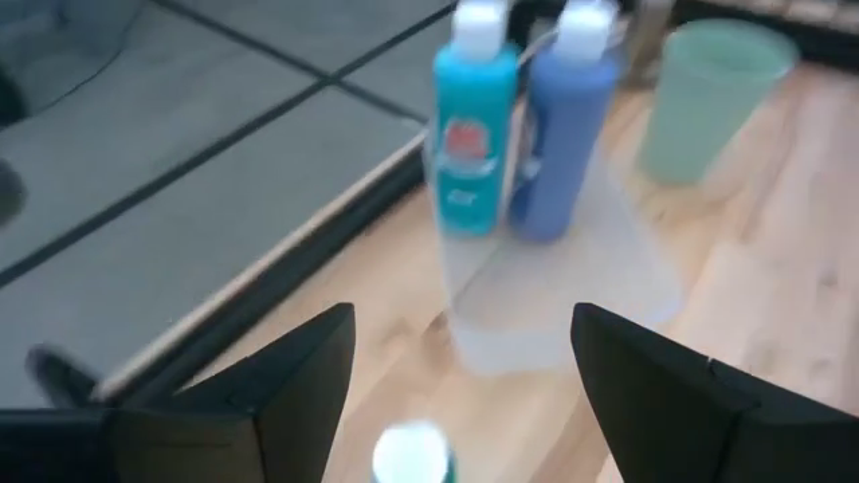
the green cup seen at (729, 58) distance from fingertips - 36.4 centimetres.
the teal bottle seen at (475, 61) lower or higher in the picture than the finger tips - Higher.
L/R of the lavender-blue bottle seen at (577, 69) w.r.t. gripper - Right.
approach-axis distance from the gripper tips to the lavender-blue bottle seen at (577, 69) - 16.8 centimetres.
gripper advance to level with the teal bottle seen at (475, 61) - 17.0 centimetres.
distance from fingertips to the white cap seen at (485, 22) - 18.3 centimetres.
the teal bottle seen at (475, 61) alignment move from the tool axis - Right by 1.4 centimetres; up by 7.0 centimetres.
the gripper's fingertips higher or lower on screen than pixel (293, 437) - Higher.
